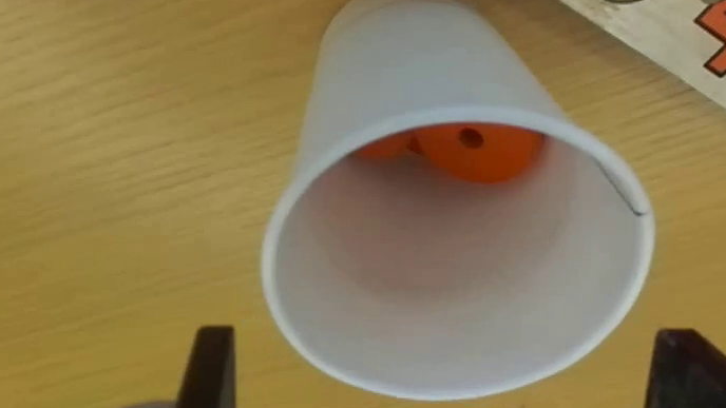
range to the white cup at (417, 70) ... 17.0 cm
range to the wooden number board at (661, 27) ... 24.4 cm
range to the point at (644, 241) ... 17.0 cm
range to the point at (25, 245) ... 29.9 cm
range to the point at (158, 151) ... 27.8 cm
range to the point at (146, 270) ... 30.9 cm
